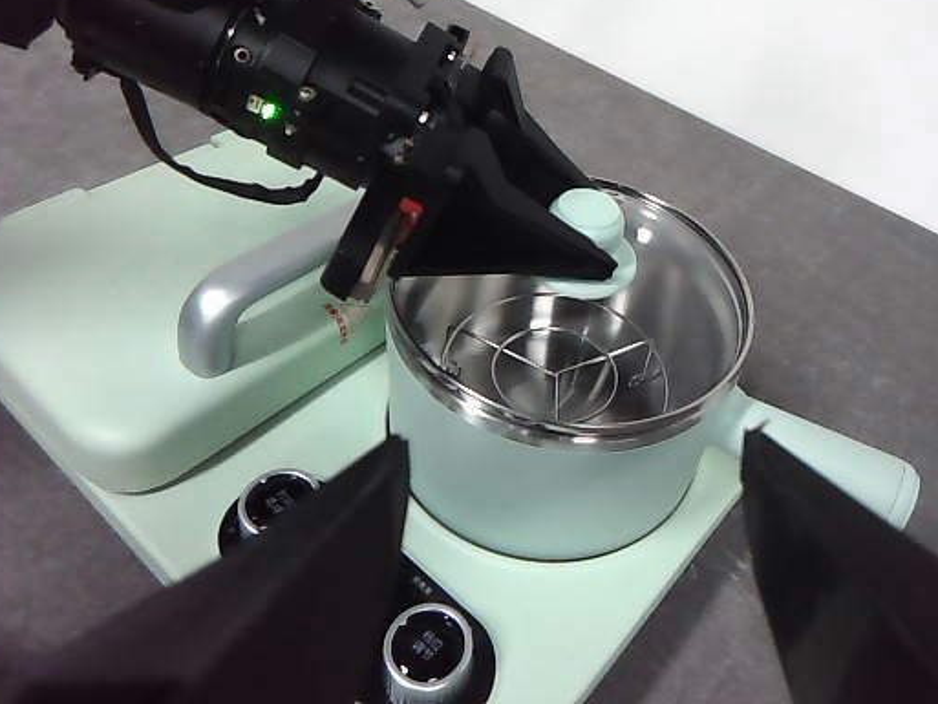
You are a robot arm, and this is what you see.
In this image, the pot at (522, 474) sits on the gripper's left.
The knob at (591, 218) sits 0.206 m from the gripper's fingertips.
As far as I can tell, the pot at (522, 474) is 0.314 m from the camera.
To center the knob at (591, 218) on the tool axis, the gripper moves 0.006 m right and 0.029 m down.
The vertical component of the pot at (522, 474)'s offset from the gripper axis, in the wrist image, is 0.117 m down.
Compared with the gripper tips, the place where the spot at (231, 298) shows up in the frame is higher.
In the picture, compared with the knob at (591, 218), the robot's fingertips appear lower.
